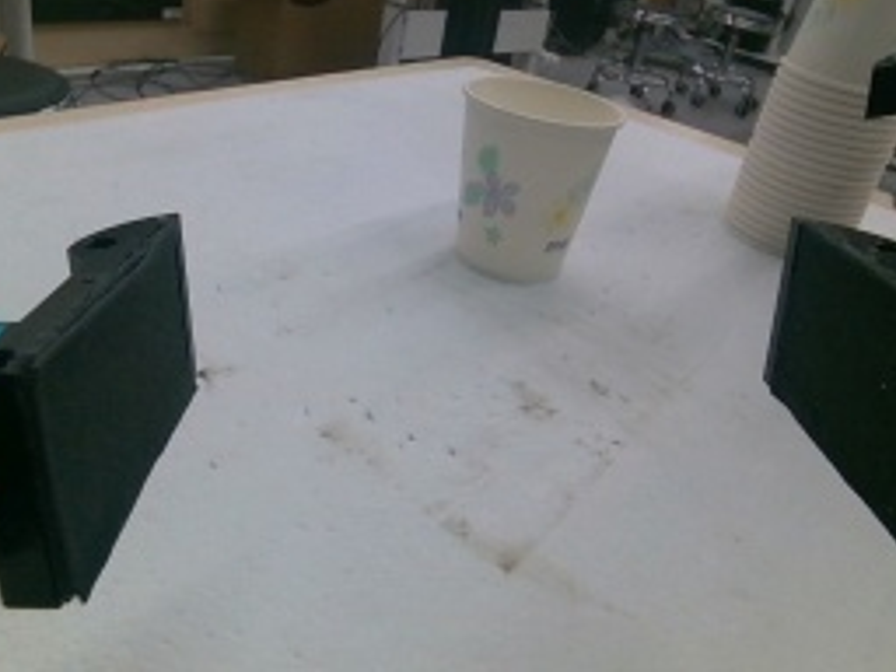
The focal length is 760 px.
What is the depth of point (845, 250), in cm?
8.8
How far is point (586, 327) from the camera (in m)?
0.33
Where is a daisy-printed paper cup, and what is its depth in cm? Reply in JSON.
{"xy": [540, 124], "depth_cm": 31.4}
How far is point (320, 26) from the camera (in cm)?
264.2
